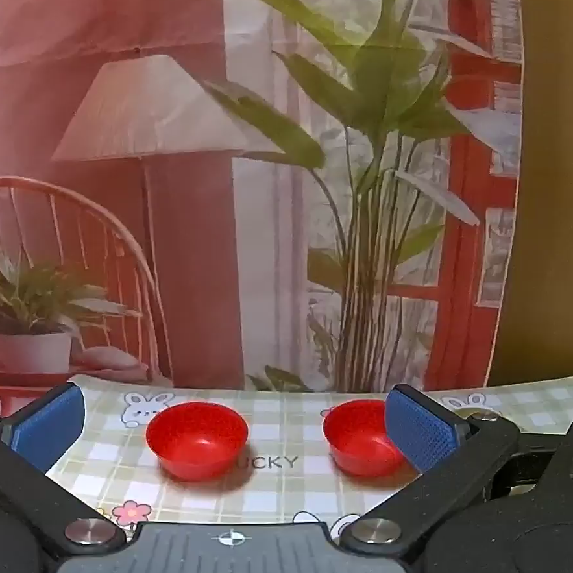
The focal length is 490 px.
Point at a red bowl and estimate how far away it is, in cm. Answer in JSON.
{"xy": [196, 442], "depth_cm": 58.9}
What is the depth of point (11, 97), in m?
0.550
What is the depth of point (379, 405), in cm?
58.8
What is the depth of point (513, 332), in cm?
68.9
